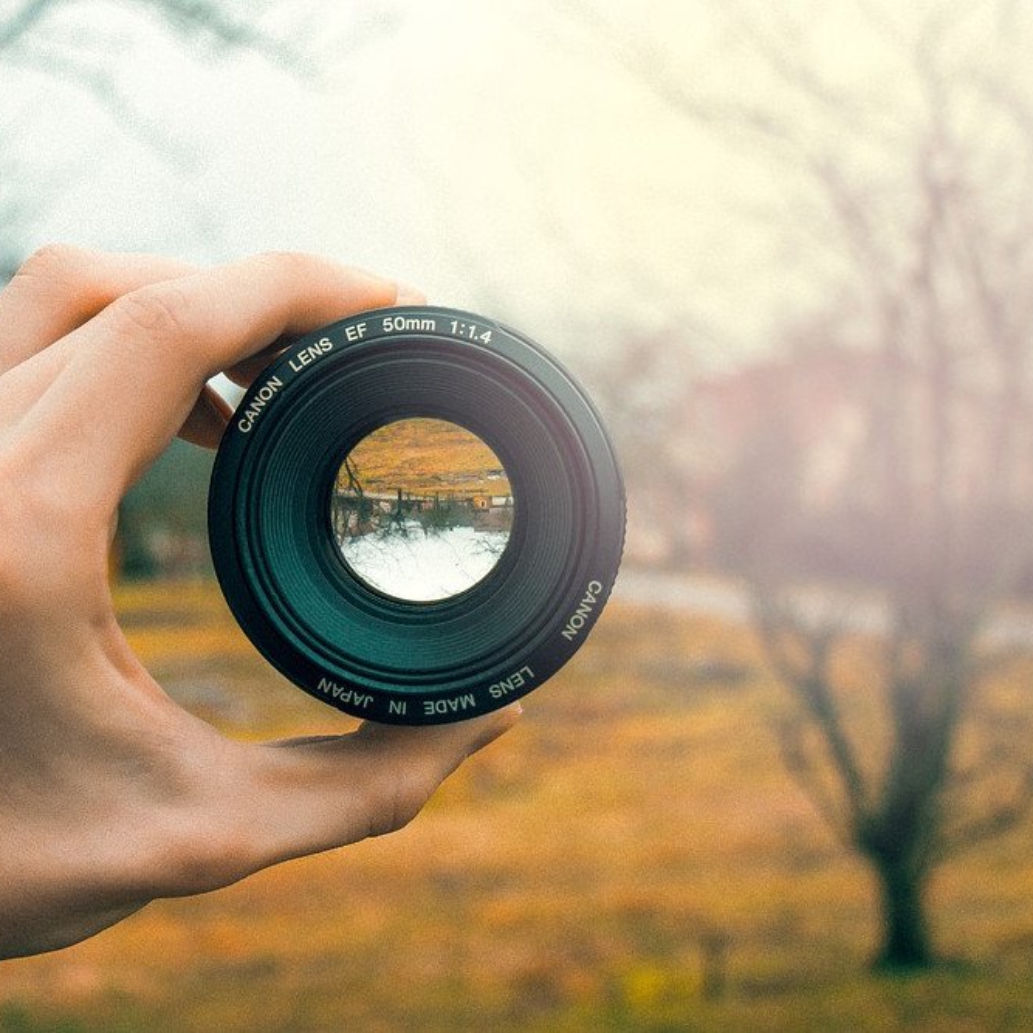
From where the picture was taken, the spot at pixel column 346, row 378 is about 31.5 cm away.
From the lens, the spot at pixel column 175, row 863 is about 27.7 cm away.
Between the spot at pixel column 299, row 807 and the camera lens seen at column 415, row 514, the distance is 6.6 cm.
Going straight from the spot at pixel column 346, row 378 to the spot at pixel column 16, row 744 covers 8.7 cm.
